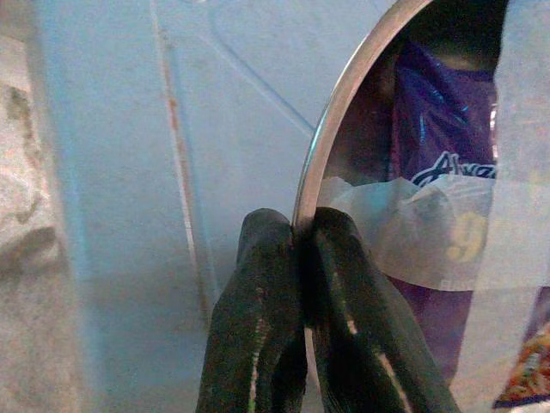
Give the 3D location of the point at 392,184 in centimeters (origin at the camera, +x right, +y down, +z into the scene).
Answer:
(3.8, -0.6, 11.3)

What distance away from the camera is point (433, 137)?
4.39 inches

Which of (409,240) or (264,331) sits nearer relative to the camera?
(264,331)

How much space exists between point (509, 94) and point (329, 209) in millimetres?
79

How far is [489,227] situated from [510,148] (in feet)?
0.090

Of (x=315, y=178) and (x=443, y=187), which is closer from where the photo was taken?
(x=315, y=178)

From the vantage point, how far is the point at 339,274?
0.066 meters

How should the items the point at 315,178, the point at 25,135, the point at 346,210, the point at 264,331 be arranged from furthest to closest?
the point at 25,135, the point at 346,210, the point at 315,178, the point at 264,331

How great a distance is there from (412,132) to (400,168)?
0.040 ft

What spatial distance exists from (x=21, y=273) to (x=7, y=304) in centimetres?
5.6

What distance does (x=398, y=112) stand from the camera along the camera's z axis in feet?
0.376

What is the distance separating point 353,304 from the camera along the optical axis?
6.0 centimetres

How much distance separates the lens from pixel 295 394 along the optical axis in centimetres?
6.5

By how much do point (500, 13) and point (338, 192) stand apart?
2.83 inches

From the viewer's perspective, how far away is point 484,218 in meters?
0.113

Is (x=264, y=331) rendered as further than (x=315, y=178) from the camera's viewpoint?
No

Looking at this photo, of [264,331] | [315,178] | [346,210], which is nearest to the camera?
[264,331]

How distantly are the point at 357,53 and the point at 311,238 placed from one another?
0.044m

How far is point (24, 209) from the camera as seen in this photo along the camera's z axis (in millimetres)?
669

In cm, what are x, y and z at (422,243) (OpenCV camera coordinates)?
(4.7, 1.3, 11.0)

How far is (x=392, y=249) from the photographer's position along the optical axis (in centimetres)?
11.1

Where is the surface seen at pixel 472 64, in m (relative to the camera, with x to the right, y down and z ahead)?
(0.064, -0.045, 0.112)

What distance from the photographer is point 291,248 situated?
74 millimetres
